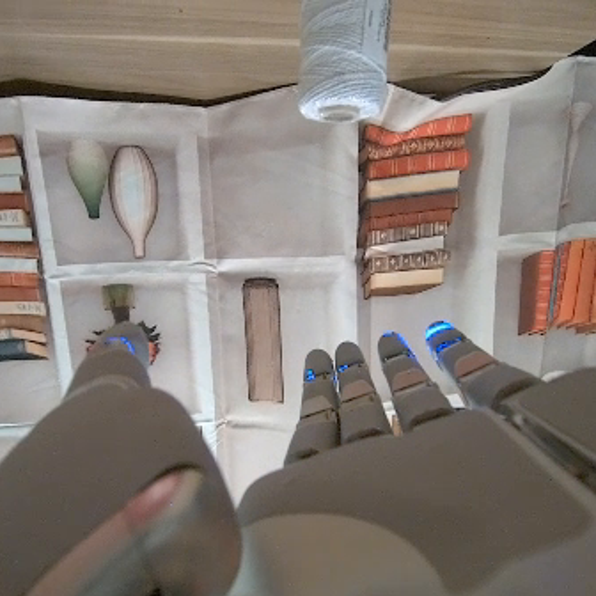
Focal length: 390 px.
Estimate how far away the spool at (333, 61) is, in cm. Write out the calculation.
True size ~ 4.7 cm
Endpoints: (300, 61), (387, 61)
Apparent size = 387 - 300 = 87 px
Depth = focal length * true size / apparent size = 390 * 4.7 / 87 = 21.1 cm
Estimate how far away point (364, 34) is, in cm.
20.5
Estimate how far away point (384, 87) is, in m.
0.22
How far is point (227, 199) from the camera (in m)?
0.52
